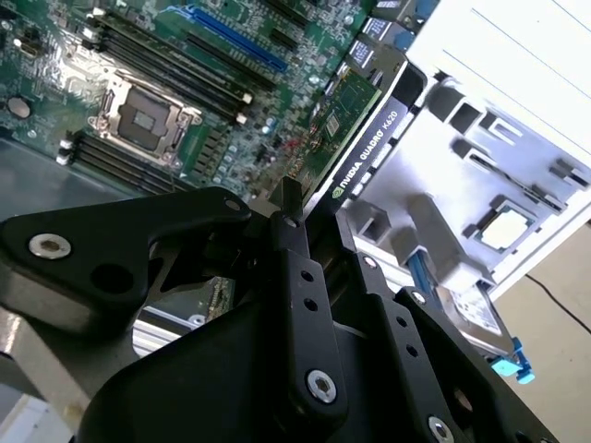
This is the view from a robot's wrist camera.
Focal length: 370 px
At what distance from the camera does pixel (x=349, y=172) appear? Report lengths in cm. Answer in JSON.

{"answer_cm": 12.9}

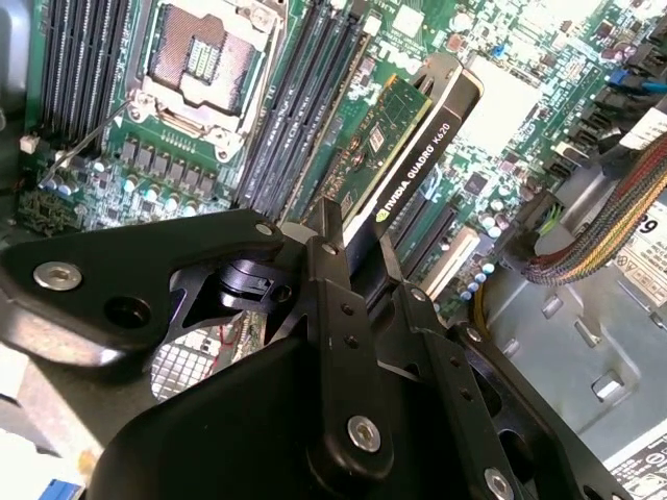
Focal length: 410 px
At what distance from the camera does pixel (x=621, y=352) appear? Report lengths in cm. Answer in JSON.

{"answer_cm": 19.1}

